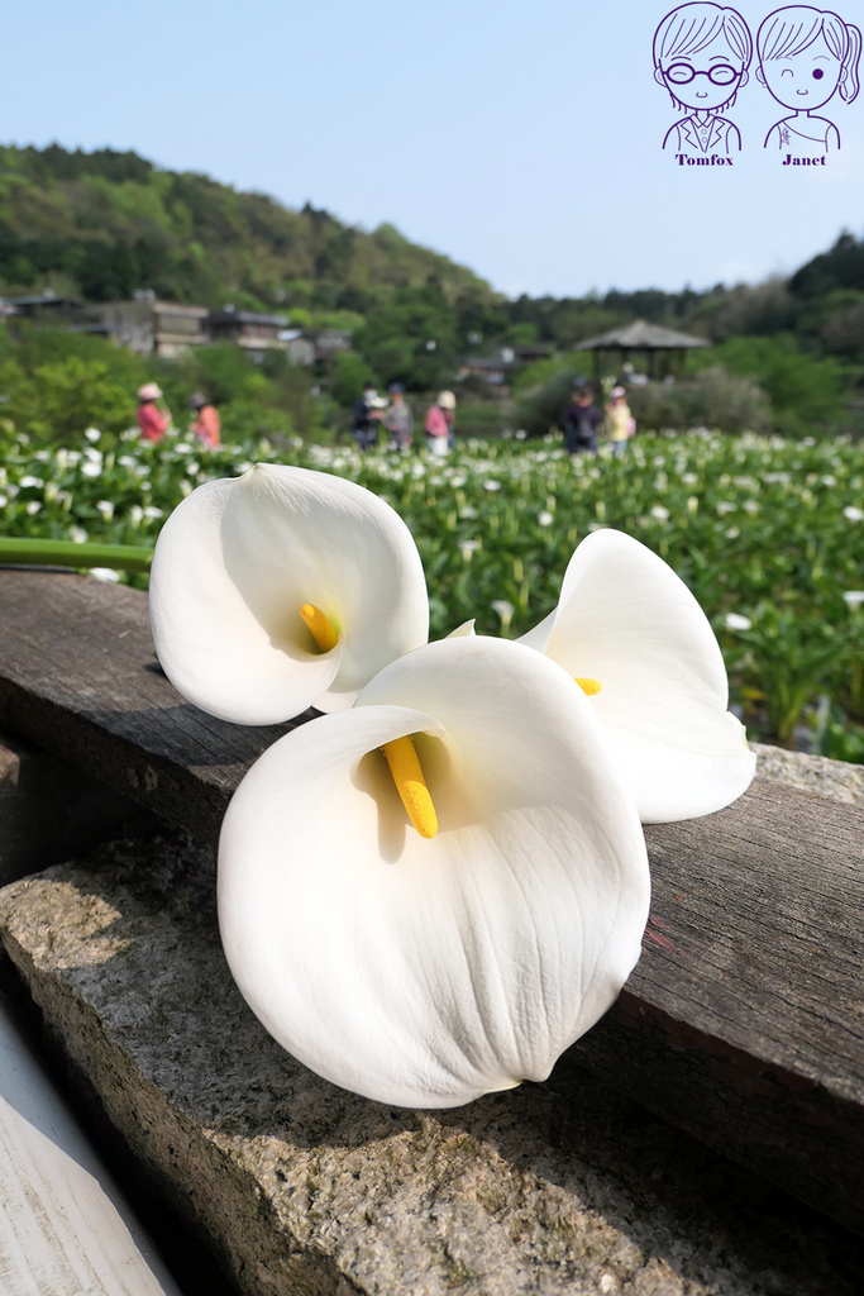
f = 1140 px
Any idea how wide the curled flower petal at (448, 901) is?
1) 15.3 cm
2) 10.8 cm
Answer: 2) 10.8 cm
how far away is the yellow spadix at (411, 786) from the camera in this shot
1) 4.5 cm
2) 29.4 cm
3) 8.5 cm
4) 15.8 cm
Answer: 2) 29.4 cm
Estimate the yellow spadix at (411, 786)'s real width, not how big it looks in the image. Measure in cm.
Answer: 0.8 cm
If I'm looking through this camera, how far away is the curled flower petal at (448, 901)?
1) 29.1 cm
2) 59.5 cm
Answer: 1) 29.1 cm
